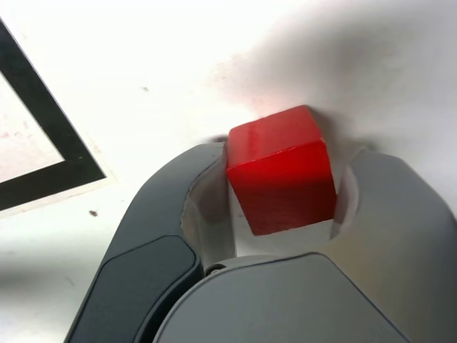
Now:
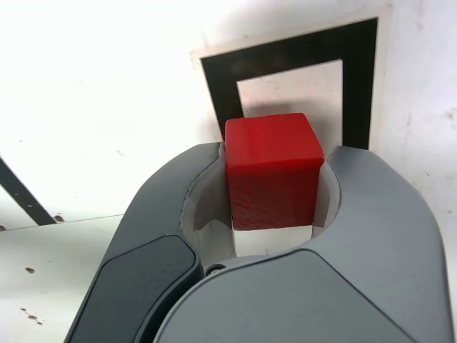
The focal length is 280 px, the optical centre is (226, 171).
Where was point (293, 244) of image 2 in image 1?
[91, 270]
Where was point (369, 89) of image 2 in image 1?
[31, 68]
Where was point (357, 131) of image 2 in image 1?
[56, 123]
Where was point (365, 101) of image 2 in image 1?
[37, 83]
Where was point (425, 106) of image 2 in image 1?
[108, 80]
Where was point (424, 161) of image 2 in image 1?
[160, 152]
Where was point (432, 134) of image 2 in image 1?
[143, 115]
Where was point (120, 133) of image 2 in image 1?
out of view
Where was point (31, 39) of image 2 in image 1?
out of view
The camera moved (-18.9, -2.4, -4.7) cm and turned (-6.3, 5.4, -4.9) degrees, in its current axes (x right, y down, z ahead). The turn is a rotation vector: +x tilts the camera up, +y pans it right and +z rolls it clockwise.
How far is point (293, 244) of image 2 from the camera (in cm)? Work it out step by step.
In image 1: (91, 270)
Lens distortion: small
Without the rotation = (91, 270) rotated by (6.3, -5.4, 4.9) degrees = (55, 228)
Shift in x = 55 - 293 = -238 px
Pixels from centre = 55 - 226 = -171 px
Depth = (focal length * move right - pixels from centre * move ahead) / shift = (280 * (-18.9) - (-171) * (-4.7)) / (-238) = (-5292 - 803.7) / (-238) = -6095.7 / (-238) = 25.6 cm
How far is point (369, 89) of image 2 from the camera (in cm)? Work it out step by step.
In image 1: (31, 68)
Lens distortion: small
Without the rotation = (31, 68) rotated by (6.3, -5.4, 4.9) degrees = (-11, 2)
Shift in x = -11 - 369 = -380 px
Pixels from centre = -11 - 226 = -237 px
Depth = (focal length * move right - pixels from centre * move ahead) / shift = (280 * (-18.9) - (-237) * (-4.7)) / (-380) = (-5292 - 1113.9) / (-380) = -6405.9 / (-380) = 16.9 cm
